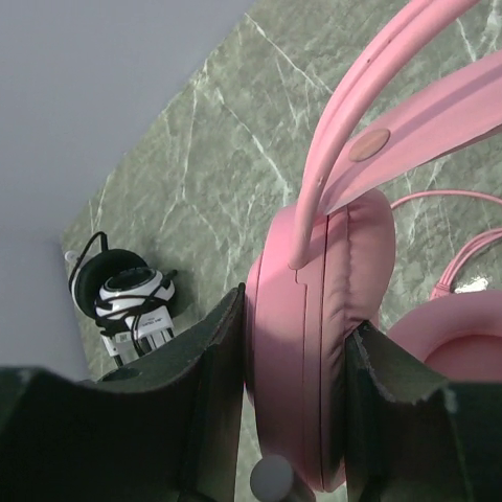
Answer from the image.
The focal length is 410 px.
From the camera's view, which side of the earcup at pixel (493, 335), right or left, is farther from the gripper?
Right.
Making a collage where they overlap and the real depth order is kept, which of the earcup at pixel (493, 335) or the headset at pixel (128, 297) goes in front?
The earcup.
Suppose the frame were flipped horizontally; would the headset at pixel (128, 297) then be rightward of the earcup at pixel (493, 335)?
Yes.
Which half of the photo, right or left, would you crop off to keep the headset at pixel (128, 297)?
Right.
